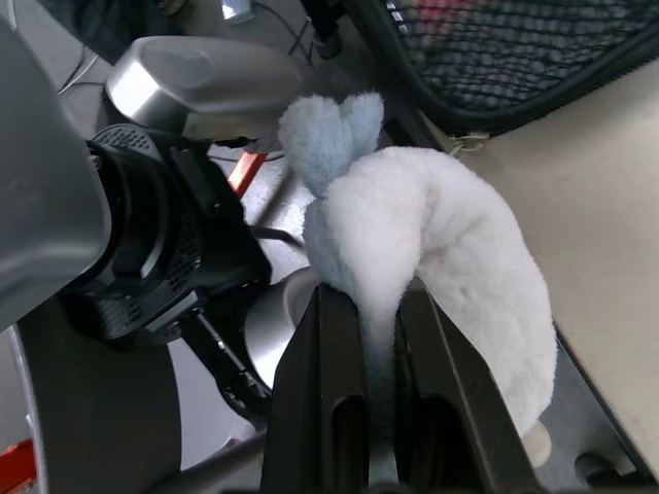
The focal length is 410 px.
In the depth comparison of the spot at pixel (175, 79) and the white plush toy at (432, 257), the closer one is the white plush toy at (432, 257).
The camera is separated from the spot at pixel (386, 440) by 2.8 inches.
Looking at the spot at pixel (384, 315) and the spot at pixel (623, 126), the camera sits closer to the spot at pixel (384, 315).
The distance between the lens and the spot at pixel (580, 203) is 7.6 inches.
Between the spot at pixel (154, 313) and the spot at pixel (394, 401), the object deeper in the scene is the spot at pixel (154, 313).
The white plush toy at (432, 257) lies at a distance from the spot at pixel (394, 401) of about 1.6 inches.
